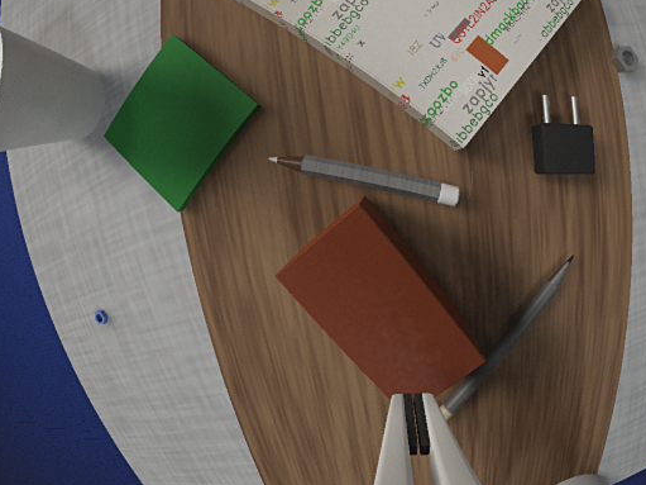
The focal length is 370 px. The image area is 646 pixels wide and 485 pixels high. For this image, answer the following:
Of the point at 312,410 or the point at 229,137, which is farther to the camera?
the point at 312,410

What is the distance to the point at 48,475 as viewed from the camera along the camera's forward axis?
158.6cm

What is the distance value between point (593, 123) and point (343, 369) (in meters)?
0.216

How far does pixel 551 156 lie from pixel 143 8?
26.9 cm

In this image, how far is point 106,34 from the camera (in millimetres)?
205

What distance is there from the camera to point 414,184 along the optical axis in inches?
7.28

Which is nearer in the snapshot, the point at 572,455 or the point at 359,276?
the point at 359,276

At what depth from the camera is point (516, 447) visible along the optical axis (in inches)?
8.44

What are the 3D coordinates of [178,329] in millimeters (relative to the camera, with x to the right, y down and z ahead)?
(-98, 57, 233)

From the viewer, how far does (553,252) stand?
188mm

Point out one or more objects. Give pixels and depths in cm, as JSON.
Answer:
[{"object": "tile", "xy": [180, 122], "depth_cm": 20.0}, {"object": "pen", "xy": [506, 342], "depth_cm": 19.3}, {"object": "pencil", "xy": [372, 177], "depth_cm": 18.7}, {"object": "block", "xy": [382, 305], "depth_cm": 14.6}, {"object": "cup", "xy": [23, 96], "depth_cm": 13.7}, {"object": "plug", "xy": [563, 144], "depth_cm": 16.2}]

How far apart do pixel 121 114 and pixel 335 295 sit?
178 mm

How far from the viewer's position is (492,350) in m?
0.199

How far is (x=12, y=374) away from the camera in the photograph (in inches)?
56.45

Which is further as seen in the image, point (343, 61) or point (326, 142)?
point (326, 142)

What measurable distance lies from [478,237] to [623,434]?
0.222m

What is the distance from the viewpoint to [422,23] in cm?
15.7

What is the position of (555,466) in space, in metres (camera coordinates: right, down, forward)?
(0.180, 0.177, 0.213)
